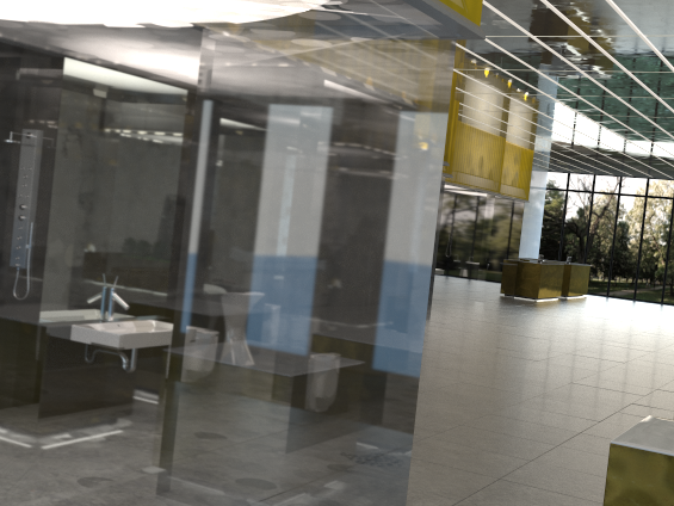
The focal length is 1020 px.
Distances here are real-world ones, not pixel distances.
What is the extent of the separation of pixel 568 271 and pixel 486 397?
32.1 meters

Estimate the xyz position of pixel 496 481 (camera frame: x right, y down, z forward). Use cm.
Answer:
(155, 230, 1072)

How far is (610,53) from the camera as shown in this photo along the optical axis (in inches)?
752

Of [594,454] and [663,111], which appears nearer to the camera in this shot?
[594,454]

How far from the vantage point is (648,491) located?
7.30m

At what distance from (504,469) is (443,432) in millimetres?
1641

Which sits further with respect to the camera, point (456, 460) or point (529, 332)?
point (529, 332)

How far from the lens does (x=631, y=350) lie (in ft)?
86.8

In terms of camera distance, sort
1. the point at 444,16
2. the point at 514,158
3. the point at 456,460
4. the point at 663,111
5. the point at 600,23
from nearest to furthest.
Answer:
1. the point at 444,16
2. the point at 456,460
3. the point at 600,23
4. the point at 663,111
5. the point at 514,158

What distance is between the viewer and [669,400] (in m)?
18.3

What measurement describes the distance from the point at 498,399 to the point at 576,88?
10206mm

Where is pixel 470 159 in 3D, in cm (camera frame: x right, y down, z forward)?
(424, -307, 3432)

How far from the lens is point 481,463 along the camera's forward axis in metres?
11.4

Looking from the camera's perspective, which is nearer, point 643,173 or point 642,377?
point 642,377

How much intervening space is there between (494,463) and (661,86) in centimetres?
1339

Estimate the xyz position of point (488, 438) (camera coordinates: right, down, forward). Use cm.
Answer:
(178, 225, 1289)

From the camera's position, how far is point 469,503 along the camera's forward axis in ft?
31.9

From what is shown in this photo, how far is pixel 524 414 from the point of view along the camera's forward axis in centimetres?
1495

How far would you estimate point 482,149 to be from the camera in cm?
3532

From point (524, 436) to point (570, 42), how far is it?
26.0 ft

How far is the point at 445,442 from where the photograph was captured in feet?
40.4

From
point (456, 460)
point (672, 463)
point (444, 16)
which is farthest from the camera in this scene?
point (456, 460)

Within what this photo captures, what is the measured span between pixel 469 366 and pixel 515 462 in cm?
766
